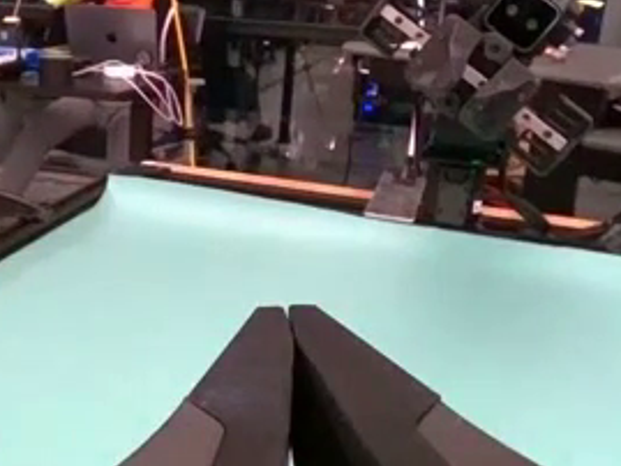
**Question:** Pixel (278, 271) is how far from the camera in inches?
**Answer:** 24.8 in

**Question:** Estimate the camera's range to pixel (130, 321). Give it in inches.
**Answer:** 20.5 in

**Question:** How far away from the viewer does pixel (243, 47) sit in inches?
**Answer:** 141.9 in

**Question:** Check whether the distance from the camera to pixel (58, 123) is below 40 in. Answer yes or no.
**Answer:** no

